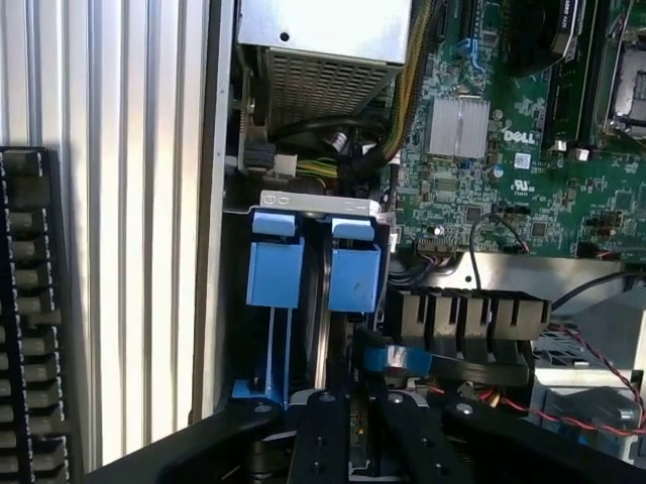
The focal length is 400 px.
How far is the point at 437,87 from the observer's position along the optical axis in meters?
0.299

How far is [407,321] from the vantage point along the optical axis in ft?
0.785

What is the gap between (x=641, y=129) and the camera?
318mm

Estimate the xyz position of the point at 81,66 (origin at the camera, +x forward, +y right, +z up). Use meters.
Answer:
(0.288, -0.177, 0.133)

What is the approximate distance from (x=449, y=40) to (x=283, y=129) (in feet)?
0.546

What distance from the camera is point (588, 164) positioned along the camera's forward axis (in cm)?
32.3

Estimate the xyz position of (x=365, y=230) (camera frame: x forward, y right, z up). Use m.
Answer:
(0.159, 0.017, 0.006)

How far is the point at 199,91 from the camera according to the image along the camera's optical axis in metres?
0.301

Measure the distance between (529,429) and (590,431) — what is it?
0.159 m

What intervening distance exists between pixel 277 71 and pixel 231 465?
0.482ft

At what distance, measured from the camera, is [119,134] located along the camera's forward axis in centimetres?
29.8

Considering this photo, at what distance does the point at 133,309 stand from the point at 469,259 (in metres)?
0.278

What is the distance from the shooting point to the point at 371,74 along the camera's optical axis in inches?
6.34

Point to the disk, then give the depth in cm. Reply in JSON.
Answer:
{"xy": [323, 348], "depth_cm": 17.7}

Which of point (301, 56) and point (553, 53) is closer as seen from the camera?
point (301, 56)

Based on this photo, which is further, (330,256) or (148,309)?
(148,309)

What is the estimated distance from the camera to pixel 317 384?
0.180m
